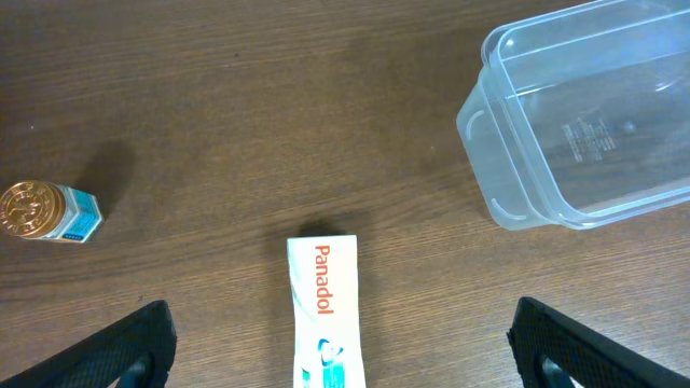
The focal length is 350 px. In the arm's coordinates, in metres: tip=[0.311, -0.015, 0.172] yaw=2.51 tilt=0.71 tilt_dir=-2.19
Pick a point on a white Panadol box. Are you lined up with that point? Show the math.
White Panadol box: at (323, 313)
Where the gripper would land if lowered straight down: (345, 299)
Error right in the picture ≈ -0.014 m
Error up in the picture ≈ -0.009 m
Picture right, in the arm's axes = (cos(yaw), sin(yaw)) = (cos(2.51), sin(2.51)) = (-0.807, 0.590)
Picture up, in the arm's axes = (-sin(yaw), cos(yaw)) = (-0.590, -0.807)
Move = error right · picture right + error up · picture up = -0.014 · (-0.807, 0.590) + (-0.009) · (-0.590, -0.807) = (0.017, -0.001) m
Goal = tip + move = (0.311, -0.015) + (0.017, -0.001) = (0.328, -0.016) m
Length of the move = √(0.017² + (-0.001)²) = 0.017 m
Lined up (within 0.02 m)? 0.017 < 0.02, so yes
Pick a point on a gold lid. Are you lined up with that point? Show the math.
Gold lid: at (43, 210)
Where the gripper would land if lowered straight down: (345, 299)
Error right in the picture ≈ -0.201 m
Error up in the picture ≈ 0.054 m
Picture right, in the arm's axes = (cos(yaw), sin(yaw)) = (cos(2.51), sin(2.51)) = (-0.807, 0.590)
Picture up, in the arm's axes = (-sin(yaw), cos(yaw)) = (-0.590, -0.807)
Move = error right · picture right + error up · picture up = -0.201 · (-0.807, 0.590) + 0.054 · (-0.590, -0.807) = (0.130, -0.162) m
Goal = tip + move = (0.311, -0.015) + (0.130, -0.162) = (0.441, -0.177) m
Length of the move = √(0.130² + (-0.162)²) = 0.208 m
Lined up (within 0.02 m)? 0.208 ≥ 0.02, so no
